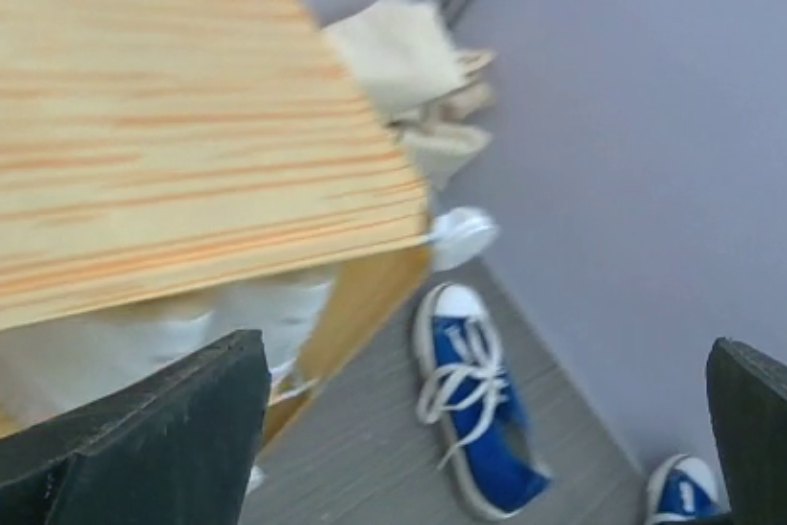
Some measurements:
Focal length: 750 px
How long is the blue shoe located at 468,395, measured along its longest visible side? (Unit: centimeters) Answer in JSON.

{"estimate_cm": 24.0}

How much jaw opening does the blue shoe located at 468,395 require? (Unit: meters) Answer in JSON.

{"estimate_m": 0.092}

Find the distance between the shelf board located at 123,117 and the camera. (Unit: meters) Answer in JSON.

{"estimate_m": 0.296}

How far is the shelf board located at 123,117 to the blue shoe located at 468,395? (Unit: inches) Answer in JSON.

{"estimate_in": 18.5}

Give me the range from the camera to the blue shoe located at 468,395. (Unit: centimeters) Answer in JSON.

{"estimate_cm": 71.0}

